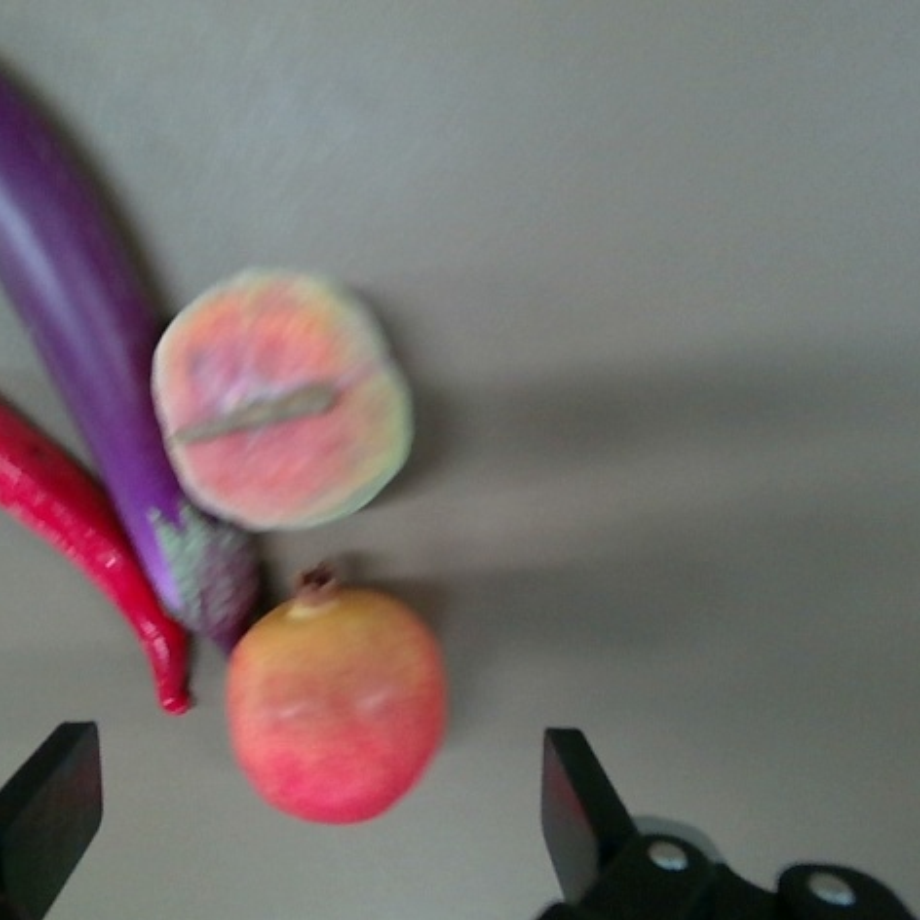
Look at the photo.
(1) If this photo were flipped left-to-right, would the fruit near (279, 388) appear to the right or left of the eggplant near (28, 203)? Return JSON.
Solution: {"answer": "left"}
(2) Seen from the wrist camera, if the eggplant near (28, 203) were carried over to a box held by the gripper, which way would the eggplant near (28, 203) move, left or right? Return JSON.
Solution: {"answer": "right"}
